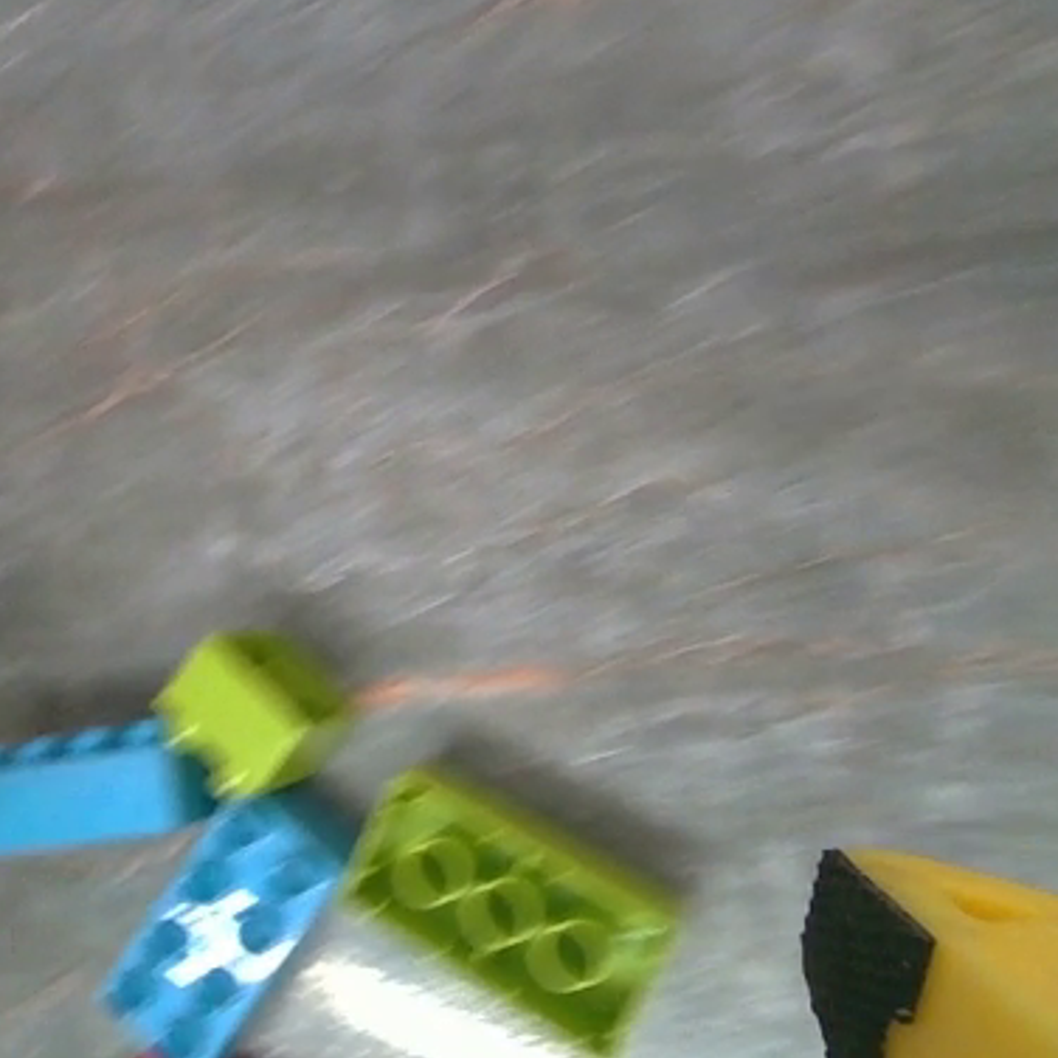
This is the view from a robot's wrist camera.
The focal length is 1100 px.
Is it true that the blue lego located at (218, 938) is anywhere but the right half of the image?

yes

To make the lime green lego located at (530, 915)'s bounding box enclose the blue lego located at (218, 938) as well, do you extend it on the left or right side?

left

